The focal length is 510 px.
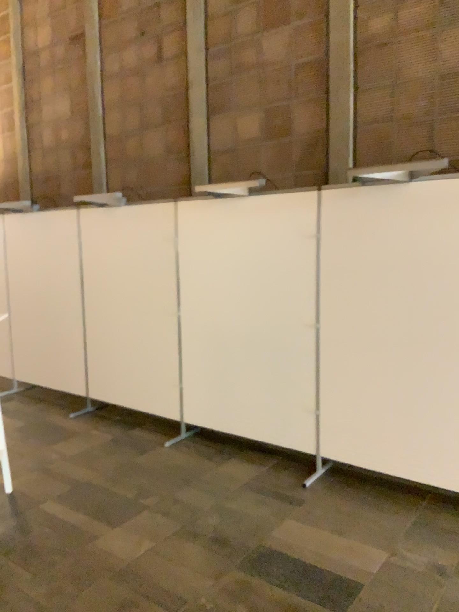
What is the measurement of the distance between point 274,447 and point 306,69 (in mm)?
2706

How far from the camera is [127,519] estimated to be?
9.84ft

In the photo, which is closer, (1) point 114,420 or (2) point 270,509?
(2) point 270,509

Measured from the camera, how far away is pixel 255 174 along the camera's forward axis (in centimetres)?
387

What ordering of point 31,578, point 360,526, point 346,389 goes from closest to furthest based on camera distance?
point 31,578 < point 360,526 < point 346,389

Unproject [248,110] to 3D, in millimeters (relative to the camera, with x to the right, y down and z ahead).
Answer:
(151, -1417, 3852)

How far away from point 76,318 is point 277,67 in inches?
113

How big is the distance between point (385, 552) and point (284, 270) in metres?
1.80

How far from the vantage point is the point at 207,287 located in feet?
12.9

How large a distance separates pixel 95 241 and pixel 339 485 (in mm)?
2907

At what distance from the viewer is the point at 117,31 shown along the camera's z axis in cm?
458

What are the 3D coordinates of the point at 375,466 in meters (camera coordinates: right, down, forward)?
(0.94, 1.07, 3.29)

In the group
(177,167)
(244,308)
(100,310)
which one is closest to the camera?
(244,308)

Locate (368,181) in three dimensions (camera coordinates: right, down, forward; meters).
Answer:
(0.88, -0.74, 3.23)

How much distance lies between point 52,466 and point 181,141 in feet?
8.96

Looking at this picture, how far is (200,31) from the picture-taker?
403cm

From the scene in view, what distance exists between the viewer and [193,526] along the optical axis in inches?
115

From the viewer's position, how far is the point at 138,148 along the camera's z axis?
15.0ft

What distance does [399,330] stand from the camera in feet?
10.2

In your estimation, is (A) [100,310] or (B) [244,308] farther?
(A) [100,310]

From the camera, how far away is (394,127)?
3.23 meters

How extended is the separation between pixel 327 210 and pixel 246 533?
2.00m

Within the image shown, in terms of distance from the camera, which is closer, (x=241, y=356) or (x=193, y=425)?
(x=241, y=356)
